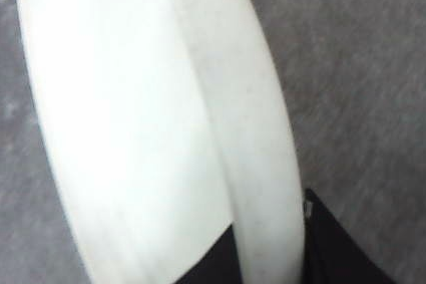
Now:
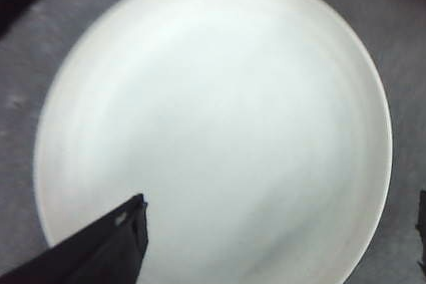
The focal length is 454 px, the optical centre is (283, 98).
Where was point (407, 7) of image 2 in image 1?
out of view
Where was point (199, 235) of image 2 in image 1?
hidden
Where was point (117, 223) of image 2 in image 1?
on the gripper
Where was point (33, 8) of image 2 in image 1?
out of view
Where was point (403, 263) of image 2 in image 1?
out of view
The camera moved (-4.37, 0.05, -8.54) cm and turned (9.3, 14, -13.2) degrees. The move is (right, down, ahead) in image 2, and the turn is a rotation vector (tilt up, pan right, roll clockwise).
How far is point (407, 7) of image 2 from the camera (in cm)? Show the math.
In image 1: out of view, so can't triangulate
Estimated depth ~ 27.1 cm
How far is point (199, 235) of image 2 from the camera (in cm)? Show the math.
In image 1: hidden, so can't triangulate
Estimated depth ~ 26.2 cm
